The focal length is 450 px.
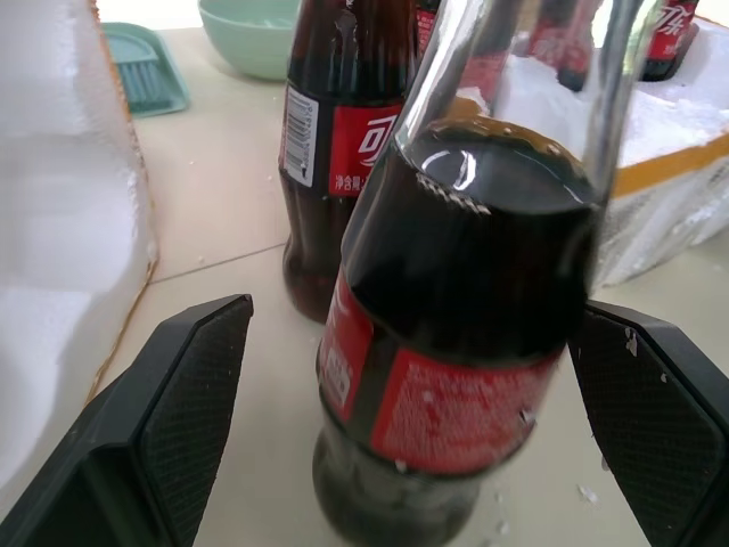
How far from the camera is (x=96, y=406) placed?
6.1 cm

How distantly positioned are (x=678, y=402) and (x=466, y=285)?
0.035 meters

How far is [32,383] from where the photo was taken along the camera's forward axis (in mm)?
155

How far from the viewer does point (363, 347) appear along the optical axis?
0.298ft

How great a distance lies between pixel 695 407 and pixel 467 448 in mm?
45

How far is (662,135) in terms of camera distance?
0.187 m

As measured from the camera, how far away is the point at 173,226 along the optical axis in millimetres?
267

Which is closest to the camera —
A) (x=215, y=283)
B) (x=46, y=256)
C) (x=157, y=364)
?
(x=157, y=364)

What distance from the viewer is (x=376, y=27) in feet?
0.472

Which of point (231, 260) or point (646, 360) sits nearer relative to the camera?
point (646, 360)

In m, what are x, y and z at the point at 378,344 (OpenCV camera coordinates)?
(0.003, 0.014, 0.088)

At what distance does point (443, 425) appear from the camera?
0.298ft

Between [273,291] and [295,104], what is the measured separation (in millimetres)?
105

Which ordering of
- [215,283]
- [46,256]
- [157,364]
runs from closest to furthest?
[157,364] < [46,256] < [215,283]

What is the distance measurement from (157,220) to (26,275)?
118 millimetres

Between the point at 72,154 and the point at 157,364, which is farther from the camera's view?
the point at 72,154

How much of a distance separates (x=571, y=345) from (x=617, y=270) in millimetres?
182

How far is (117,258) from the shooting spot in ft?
0.659

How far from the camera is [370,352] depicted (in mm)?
90

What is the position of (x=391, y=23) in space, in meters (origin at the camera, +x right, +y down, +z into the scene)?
(0.009, -0.081, 0.145)

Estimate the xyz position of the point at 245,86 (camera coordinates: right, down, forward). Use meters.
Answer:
(-0.108, -0.172, 0.408)

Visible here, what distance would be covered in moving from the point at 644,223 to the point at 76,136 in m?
0.255

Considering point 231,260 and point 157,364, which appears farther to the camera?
point 231,260
